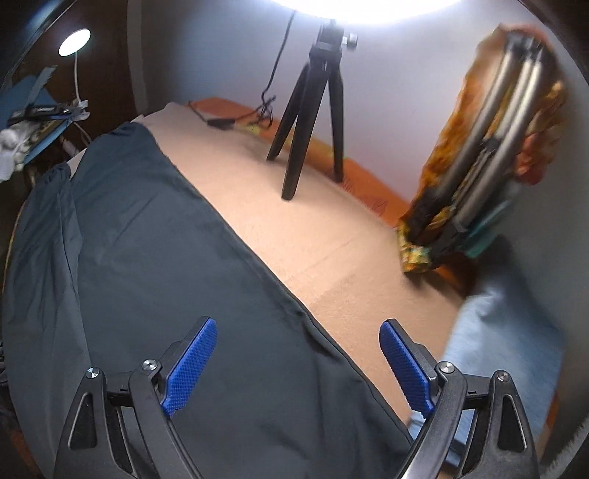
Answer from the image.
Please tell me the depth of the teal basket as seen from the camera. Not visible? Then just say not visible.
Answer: not visible
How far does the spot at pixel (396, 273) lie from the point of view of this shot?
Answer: About 218 mm.
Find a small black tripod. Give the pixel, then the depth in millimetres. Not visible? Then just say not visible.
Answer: (313, 110), 201 mm
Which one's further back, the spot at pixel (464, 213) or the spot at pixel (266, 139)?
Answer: The spot at pixel (266, 139).
